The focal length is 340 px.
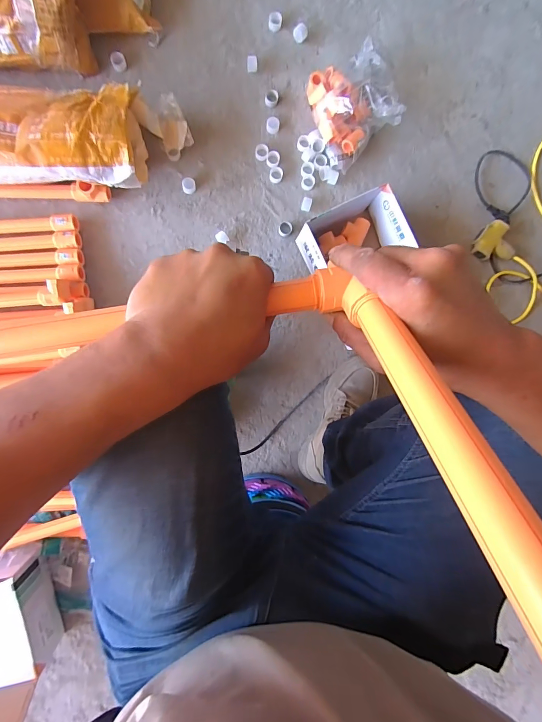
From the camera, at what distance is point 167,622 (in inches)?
12.55

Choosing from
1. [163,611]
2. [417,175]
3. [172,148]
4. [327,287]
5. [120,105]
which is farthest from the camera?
[417,175]

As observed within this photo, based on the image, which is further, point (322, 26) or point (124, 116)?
point (322, 26)

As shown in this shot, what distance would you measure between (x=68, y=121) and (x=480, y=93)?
89.3cm

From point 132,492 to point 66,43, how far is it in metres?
0.846

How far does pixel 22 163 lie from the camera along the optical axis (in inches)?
23.26

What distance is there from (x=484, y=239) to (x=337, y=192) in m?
0.348

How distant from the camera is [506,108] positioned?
2.643 ft

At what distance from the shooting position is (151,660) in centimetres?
35.0

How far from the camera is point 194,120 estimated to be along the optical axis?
2.406 ft

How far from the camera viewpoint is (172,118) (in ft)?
2.221

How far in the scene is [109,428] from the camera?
18.7cm

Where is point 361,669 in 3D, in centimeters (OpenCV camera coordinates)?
(6.9, 23.4, 26.0)

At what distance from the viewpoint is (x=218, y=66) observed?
2.444 ft

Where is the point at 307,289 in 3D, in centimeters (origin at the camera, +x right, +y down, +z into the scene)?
(2.8, -5.4, 25.9)

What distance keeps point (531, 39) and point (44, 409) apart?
1.262m

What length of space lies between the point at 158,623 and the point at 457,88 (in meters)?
1.145

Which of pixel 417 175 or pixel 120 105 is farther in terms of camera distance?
pixel 417 175

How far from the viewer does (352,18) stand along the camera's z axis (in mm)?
773

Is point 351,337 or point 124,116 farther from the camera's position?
point 124,116

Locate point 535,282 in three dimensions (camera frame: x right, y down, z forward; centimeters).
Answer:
(61.4, -18.2, 80.0)

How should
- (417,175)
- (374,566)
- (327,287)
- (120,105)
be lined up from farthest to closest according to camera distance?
(417,175) → (120,105) → (374,566) → (327,287)

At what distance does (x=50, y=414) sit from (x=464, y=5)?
3.959 feet
